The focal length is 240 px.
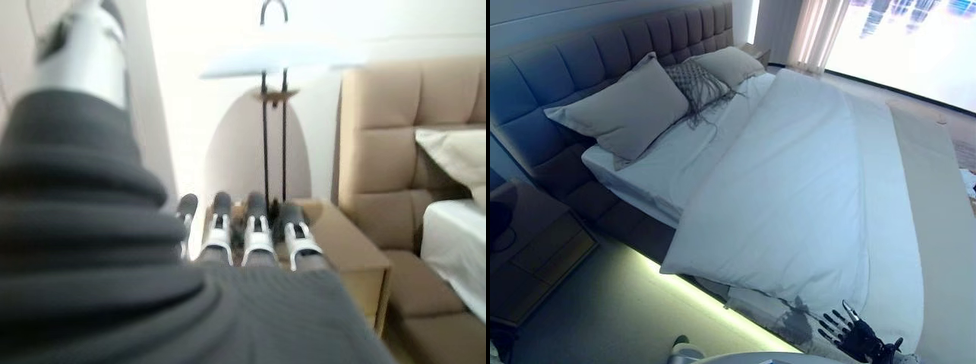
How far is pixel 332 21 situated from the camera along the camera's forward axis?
71.4 cm

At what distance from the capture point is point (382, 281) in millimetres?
533
